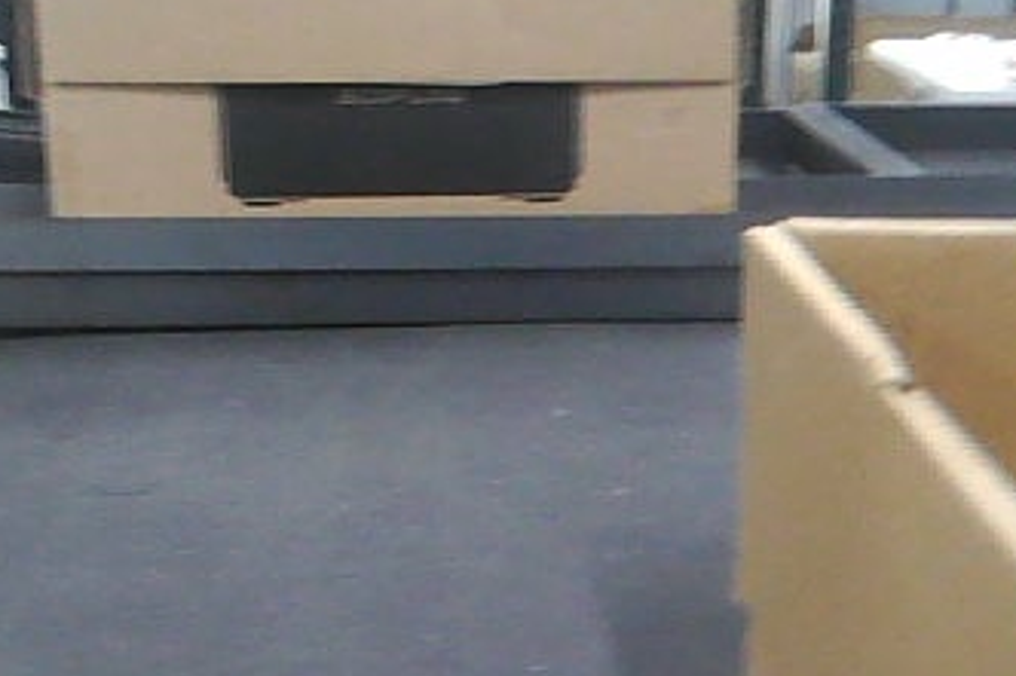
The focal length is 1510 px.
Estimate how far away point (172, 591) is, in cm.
68.9
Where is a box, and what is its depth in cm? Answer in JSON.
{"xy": [374, 44], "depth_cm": 99.0}
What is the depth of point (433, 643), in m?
0.642
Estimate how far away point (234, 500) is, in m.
0.781
